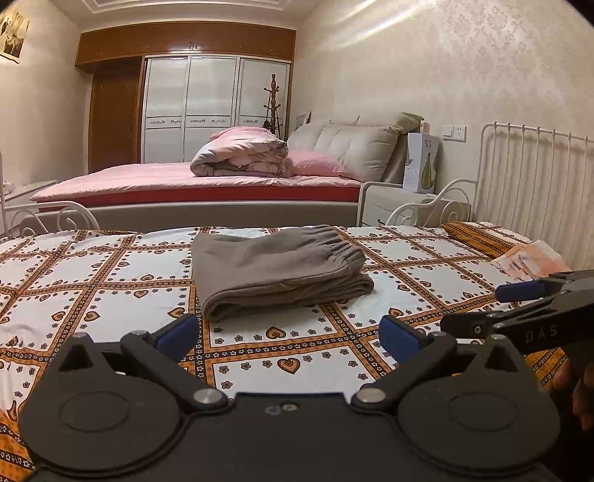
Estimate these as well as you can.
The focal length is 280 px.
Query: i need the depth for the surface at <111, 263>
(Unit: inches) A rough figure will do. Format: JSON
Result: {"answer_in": 20}
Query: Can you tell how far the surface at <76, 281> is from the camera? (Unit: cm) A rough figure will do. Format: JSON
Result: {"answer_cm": 41}
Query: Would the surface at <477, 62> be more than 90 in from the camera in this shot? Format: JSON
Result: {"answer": false}
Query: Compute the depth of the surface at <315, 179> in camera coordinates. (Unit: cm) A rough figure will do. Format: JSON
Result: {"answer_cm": 153}
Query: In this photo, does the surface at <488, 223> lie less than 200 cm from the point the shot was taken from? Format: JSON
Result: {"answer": true}
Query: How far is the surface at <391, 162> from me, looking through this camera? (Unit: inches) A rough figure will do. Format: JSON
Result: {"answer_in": 61}
